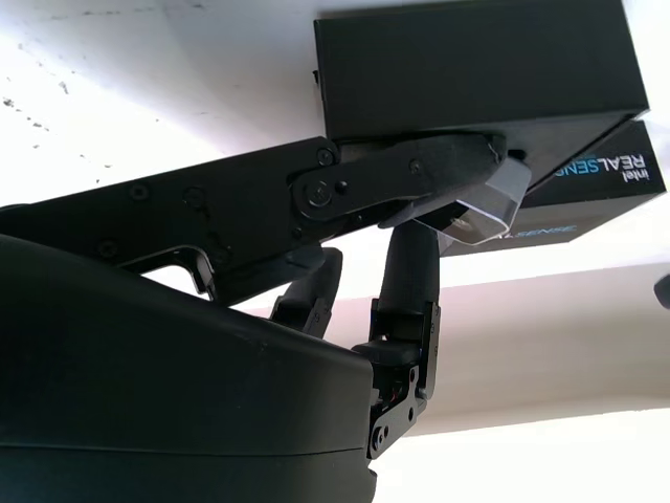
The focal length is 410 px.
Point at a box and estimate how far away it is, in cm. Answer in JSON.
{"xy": [470, 72], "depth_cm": 10.7}
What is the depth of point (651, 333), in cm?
104.4
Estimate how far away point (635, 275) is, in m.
1.033
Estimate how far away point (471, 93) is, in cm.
10.6
